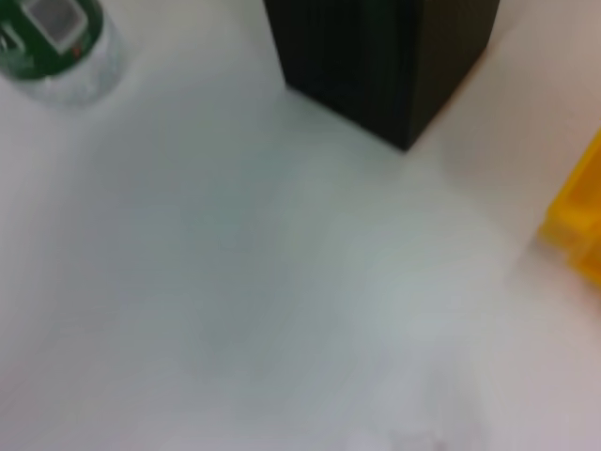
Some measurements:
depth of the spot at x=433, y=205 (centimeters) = 24.8
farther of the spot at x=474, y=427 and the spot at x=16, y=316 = spot at x=16, y=316
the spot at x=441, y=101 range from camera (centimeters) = 25.7
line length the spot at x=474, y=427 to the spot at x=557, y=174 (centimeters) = 11.2
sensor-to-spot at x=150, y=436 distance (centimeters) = 22.9
